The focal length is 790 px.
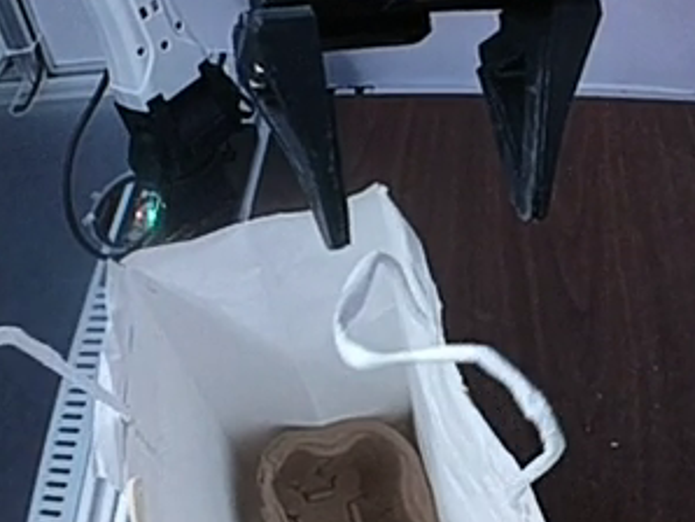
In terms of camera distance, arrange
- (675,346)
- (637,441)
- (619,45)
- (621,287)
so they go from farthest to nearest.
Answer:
(619,45)
(621,287)
(675,346)
(637,441)

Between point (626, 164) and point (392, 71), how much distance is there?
10.40 inches

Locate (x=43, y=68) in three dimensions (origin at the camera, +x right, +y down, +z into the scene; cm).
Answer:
(-34.7, -21.3, 83.3)

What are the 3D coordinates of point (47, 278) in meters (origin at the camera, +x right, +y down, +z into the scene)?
(-0.263, 0.013, 0.663)

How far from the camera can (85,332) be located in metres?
0.622

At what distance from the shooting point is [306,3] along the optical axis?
0.244m

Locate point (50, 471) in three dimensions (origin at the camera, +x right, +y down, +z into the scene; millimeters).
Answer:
(-225, 151, 549)

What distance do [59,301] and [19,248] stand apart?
86 mm

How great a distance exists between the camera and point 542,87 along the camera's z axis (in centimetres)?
24.8

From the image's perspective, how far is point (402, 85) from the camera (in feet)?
2.673

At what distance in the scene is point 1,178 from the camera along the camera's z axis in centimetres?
75.0

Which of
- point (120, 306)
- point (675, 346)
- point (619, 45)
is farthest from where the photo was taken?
point (619, 45)

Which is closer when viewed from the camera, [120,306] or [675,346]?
[120,306]

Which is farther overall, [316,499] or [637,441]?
[637,441]

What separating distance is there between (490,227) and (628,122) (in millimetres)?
189

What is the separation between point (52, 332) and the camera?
24.69 inches

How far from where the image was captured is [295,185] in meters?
0.697

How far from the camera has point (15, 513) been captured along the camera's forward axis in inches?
20.90

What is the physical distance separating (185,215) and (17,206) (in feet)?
0.645

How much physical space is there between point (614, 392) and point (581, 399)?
2.5 cm

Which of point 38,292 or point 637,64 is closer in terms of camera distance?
point 38,292

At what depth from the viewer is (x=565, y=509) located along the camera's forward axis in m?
0.488

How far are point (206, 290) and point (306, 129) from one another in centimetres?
15.5
